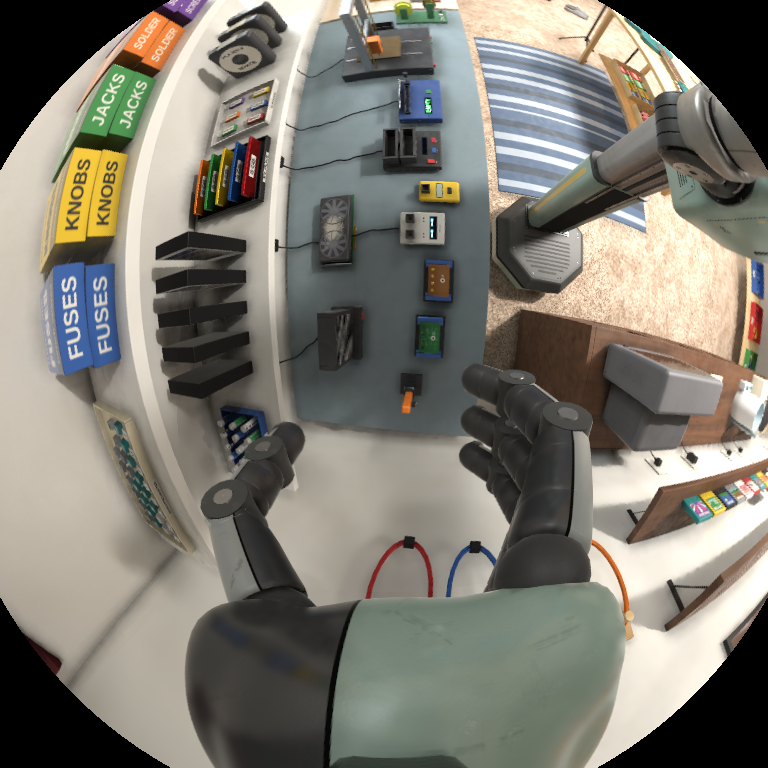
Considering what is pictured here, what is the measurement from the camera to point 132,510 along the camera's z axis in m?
0.303

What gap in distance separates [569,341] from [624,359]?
272mm

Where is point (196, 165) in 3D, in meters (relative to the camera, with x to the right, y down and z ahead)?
(-0.423, -0.493, 0.341)

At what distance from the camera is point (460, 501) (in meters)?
0.637

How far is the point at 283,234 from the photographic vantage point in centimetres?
76.6

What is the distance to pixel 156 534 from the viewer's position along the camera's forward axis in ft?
1.145

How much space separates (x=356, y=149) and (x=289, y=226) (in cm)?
35.3

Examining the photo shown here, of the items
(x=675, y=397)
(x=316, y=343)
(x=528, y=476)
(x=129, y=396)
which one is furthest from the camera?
(x=316, y=343)

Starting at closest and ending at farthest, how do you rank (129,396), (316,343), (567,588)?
1. (567,588)
2. (129,396)
3. (316,343)

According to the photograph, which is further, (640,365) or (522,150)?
(522,150)

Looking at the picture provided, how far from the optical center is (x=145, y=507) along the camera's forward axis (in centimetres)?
30.1

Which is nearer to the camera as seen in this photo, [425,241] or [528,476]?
[528,476]

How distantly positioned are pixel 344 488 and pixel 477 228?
846mm

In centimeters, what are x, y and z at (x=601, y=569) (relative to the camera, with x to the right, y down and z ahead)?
(49.2, 41.9, 34.6)

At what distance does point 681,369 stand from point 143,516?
130.5cm

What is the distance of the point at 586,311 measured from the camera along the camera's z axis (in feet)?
4.299

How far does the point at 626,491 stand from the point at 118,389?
122.8 centimetres

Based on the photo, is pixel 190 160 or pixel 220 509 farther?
pixel 190 160

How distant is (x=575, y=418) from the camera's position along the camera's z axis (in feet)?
0.210

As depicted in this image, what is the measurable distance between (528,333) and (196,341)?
144.4 cm

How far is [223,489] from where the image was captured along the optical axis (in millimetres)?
82

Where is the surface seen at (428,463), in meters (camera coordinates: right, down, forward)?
(0.141, 0.252, 0.806)

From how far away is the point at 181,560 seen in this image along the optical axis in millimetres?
374
